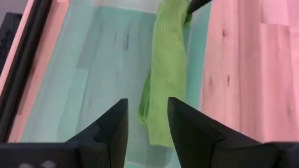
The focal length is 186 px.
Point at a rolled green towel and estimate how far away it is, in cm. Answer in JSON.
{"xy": [169, 68], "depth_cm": 23.6}
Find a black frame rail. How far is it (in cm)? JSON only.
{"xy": [31, 50], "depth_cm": 29.5}
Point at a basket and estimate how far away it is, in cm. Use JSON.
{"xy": [100, 77], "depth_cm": 28.5}
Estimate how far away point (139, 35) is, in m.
0.30
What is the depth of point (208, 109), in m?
0.26
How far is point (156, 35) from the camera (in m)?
0.26
